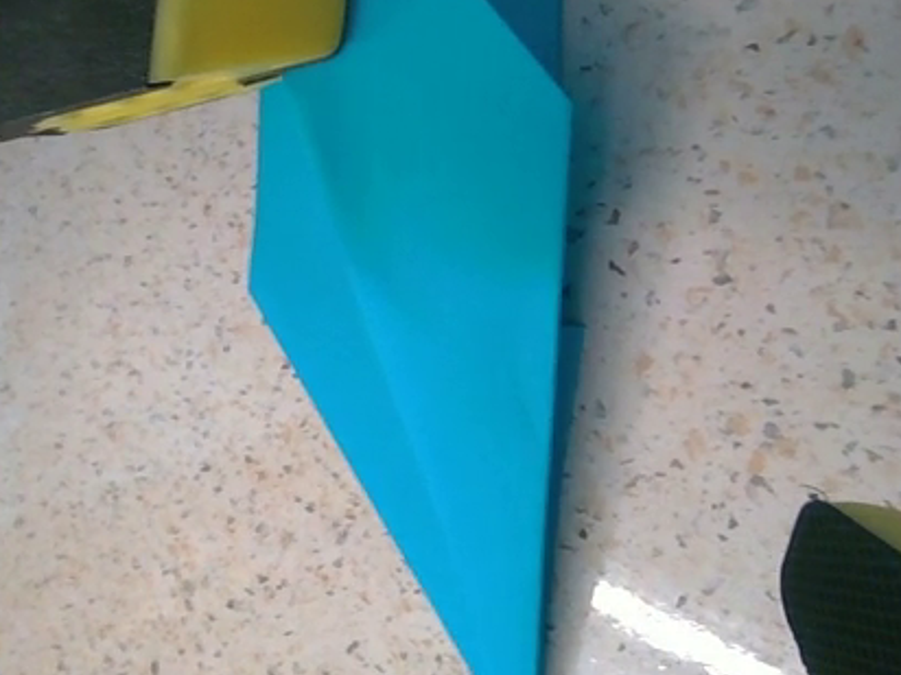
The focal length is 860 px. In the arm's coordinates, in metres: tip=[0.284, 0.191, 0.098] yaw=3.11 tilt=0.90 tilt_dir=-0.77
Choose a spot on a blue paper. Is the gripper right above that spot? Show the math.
Blue paper: at (407, 263)
Where the gripper would land: (699, 447)
Gap right in the image ≈ -0.050 m
Gap up in the image ≈ 0.035 m
Image right, in the arm's axes = (cos(yaw), sin(yaw)) = (cos(3.11), sin(3.11)) = (-1.000, 0.032)
Image up, in the arm's axes = (-sin(yaw), cos(yaw)) = (-0.032, -1.000)
Move = gap right × image right + gap up × image up = -0.050 × (-1.000, 0.032) + 0.035 × (-0.032, -1.000) = (0.049, -0.037) m
Goal = tip + move = (0.284, 0.191) + (0.049, -0.037) = (0.333, 0.154) m
Distance to move = √(0.049² + (-0.037)²) = 0.061 m
Lined up (within 0.02 m)? 0.061 ≥ 0.02, so no
